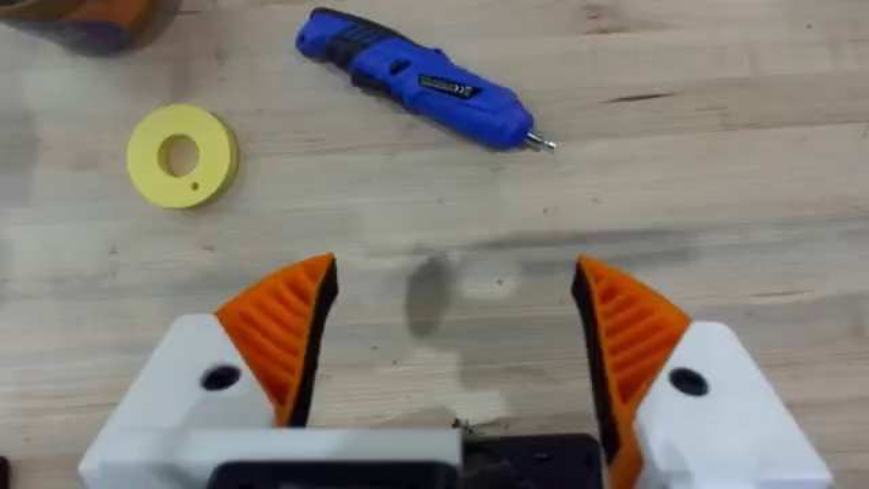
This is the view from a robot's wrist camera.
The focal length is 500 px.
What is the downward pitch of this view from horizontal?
roughly 87 deg
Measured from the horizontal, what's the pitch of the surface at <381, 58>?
roughly 8 deg
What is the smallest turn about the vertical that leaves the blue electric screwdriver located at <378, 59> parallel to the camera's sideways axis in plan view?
roughly 29 deg
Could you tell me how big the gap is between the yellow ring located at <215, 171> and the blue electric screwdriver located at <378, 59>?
roughly 91mm
